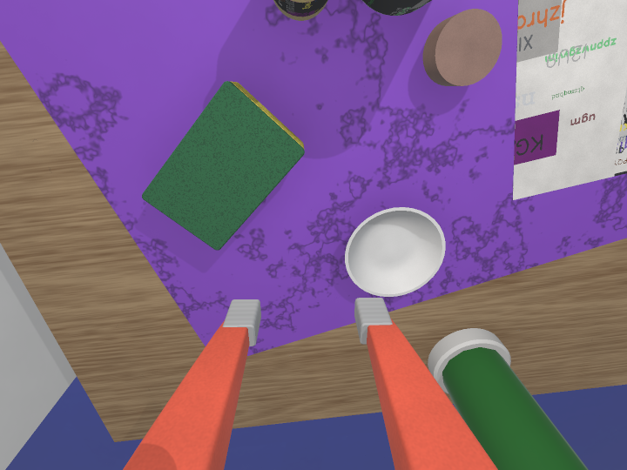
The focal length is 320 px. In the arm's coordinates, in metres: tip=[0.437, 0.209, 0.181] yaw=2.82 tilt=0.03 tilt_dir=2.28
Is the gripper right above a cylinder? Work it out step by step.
Cylinder: at (462, 48)
Spot straight below the gripper: (301, 184)
Error right in the picture ≈ 0.115 m
Error up in the picture ≈ 0.103 m
Picture right, in the arm's axes = (cos(yaw), sin(yaw)) = (cos(2.82), sin(2.82)) = (-0.949, 0.316)
Picture up, in the arm's axes = (-sin(yaw), cos(yaw)) = (-0.316, -0.949)
Move = error right × picture right + error up × picture up = 0.115 × (-0.949, 0.316) + 0.103 × (-0.316, -0.949) = (-0.142, -0.061) m
New position = tip + move = (0.437, 0.209) + (-0.142, -0.061) = (0.295, 0.148) m
Distance to move = √((-0.142)² + (-0.061)²) = 0.155 m
Lined up (within 0.02 m)? 0.155 ≥ 0.02, so no
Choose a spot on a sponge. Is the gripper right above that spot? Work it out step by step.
Sponge: at (224, 166)
Spot straight below the gripper: (301, 184)
Error right in the picture ≈ -0.058 m
Error up in the picture ≈ 0.025 m
Picture right, in the arm's axes = (cos(yaw), sin(yaw)) = (cos(2.82), sin(2.82)) = (-0.949, 0.316)
Picture up, in the arm's axes = (-sin(yaw), cos(yaw)) = (-0.316, -0.949)
Move = error right × picture right + error up × picture up = -0.058 × (-0.949, 0.316) + 0.025 × (-0.316, -0.949) = (0.047, -0.042) m
New position = tip + move = (0.437, 0.209) + (0.047, -0.042) = (0.484, 0.167) m
Distance to move = √(0.047² + (-0.042)²) = 0.063 m
Lined up (within 0.02 m)? 0.063 ≥ 0.02, so no
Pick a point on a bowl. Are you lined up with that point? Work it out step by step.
Bowl: at (394, 251)
Spot straight below the gripper: (301, 184)
Error right in the picture ≈ 0.091 m
Error up in the picture ≈ -0.070 m
Picture right, in the arm's axes = (cos(yaw), sin(yaw)) = (cos(2.82), sin(2.82)) = (-0.949, 0.316)
Picture up, in the arm's axes = (-sin(yaw), cos(yaw)) = (-0.316, -0.949)
Move = error right × picture right + error up × picture up = 0.091 × (-0.949, 0.316) + (-0.070) × (-0.316, -0.949) = (-0.064, 0.095) m
New position = tip + move = (0.437, 0.209) + (-0.064, 0.095) = (0.373, 0.304) m
Distance to move = √((-0.064)² + 0.095²) = 0.115 m
Lined up (within 0.02 m)? 0.115 ≥ 0.02, so no
